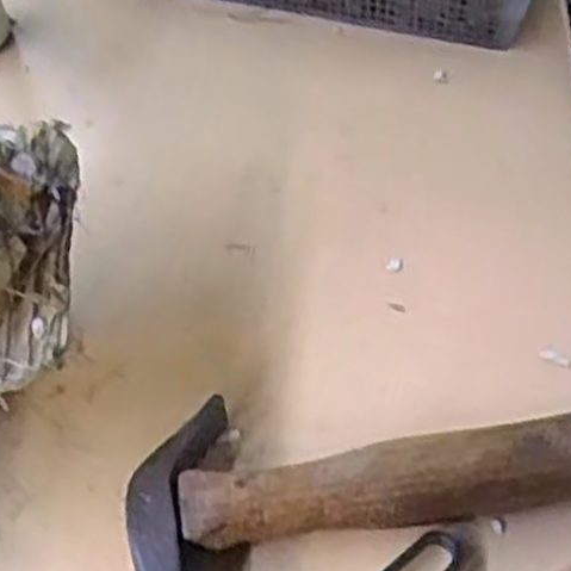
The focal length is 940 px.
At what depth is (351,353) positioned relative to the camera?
1.316ft

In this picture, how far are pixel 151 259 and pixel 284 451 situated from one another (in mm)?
111

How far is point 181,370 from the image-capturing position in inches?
15.68

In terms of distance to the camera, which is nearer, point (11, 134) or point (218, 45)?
point (11, 134)

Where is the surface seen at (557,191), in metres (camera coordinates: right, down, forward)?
(0.134, -0.046, 0.453)

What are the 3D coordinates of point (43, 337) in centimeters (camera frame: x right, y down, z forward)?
(-8.0, 1.7, 32.2)

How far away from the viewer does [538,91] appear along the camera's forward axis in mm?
494

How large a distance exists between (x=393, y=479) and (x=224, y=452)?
70 millimetres

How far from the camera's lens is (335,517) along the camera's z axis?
0.341m

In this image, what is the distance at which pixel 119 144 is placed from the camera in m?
0.475

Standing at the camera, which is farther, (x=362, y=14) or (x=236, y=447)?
(x=362, y=14)

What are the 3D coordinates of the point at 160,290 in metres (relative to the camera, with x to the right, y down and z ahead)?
(-0.055, 0.002, 0.420)

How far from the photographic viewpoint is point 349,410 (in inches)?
15.28

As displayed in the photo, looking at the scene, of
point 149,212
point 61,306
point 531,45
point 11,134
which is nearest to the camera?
point 61,306

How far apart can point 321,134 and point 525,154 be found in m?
0.105

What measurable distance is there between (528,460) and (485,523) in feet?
0.102

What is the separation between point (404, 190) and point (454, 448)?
0.489ft

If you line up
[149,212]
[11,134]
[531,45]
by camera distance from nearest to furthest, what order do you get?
[11,134] < [149,212] < [531,45]

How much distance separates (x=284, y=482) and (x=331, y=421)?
0.048 meters

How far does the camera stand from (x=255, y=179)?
460 millimetres

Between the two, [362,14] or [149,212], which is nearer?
[149,212]

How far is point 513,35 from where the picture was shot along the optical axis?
1.615 ft

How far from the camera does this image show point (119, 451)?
1.238ft
